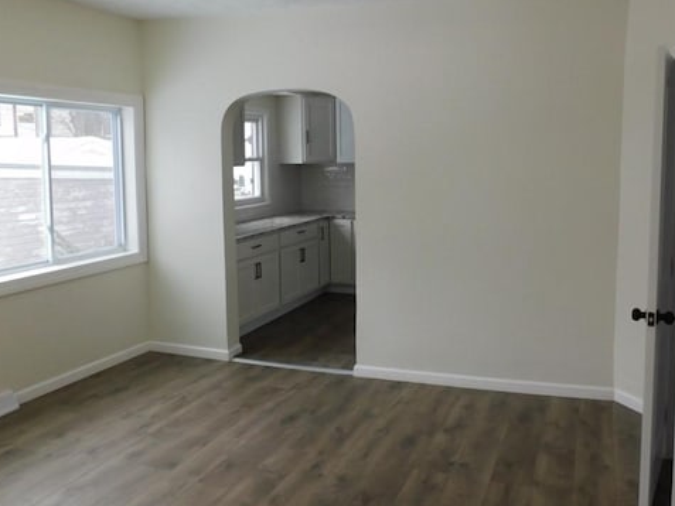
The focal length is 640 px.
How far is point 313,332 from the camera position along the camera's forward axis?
5.75 metres

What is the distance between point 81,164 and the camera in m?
4.67

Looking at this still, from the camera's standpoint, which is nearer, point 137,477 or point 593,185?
point 137,477

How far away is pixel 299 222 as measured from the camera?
21.4 feet

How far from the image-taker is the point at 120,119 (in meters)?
4.97

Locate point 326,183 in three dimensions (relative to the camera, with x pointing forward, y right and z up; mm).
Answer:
(7767, -133, 851)

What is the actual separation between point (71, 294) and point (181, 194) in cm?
108

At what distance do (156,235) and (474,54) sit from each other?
2.82 m

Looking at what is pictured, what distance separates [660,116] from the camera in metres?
2.48

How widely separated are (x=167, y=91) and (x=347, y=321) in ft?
8.57

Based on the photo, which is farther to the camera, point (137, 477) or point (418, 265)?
point (418, 265)

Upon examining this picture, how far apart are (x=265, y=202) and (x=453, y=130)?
3404 millimetres

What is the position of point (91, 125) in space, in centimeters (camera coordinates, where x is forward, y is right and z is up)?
(474, -178, 93)

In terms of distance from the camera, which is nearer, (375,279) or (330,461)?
(330,461)

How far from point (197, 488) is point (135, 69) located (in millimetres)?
3224

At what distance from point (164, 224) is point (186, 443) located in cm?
205

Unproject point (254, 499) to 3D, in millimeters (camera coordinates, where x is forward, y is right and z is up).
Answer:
(3009, -376, -1121)

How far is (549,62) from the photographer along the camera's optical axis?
3.90 metres

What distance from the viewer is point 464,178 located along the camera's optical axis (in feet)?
13.8

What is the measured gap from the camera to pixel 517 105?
13.2 feet

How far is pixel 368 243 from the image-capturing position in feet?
14.8
